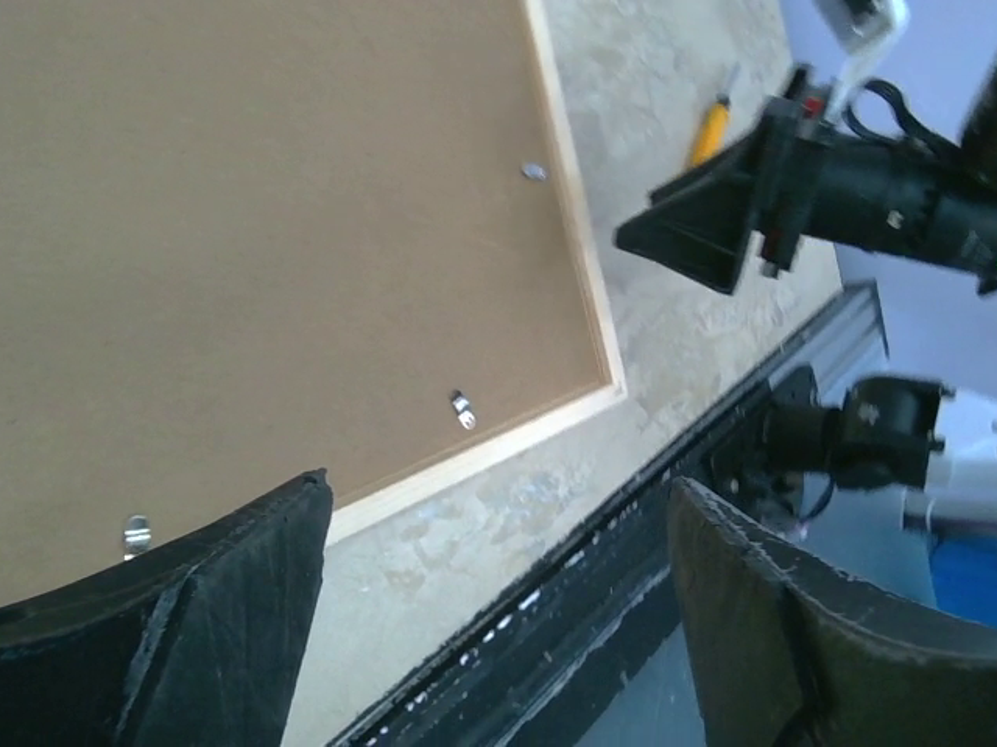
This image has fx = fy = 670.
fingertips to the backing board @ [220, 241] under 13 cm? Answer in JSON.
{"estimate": false}
